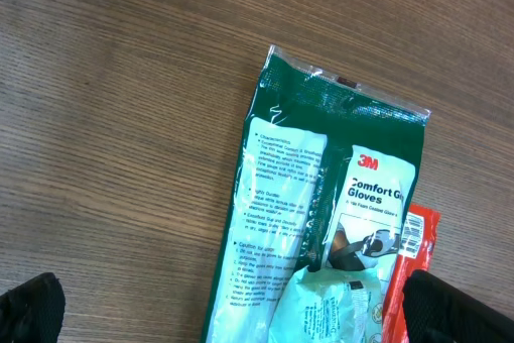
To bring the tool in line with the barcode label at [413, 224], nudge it right.
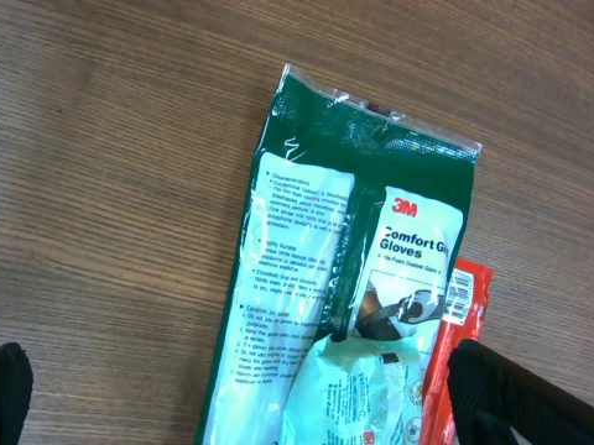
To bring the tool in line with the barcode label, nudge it right.
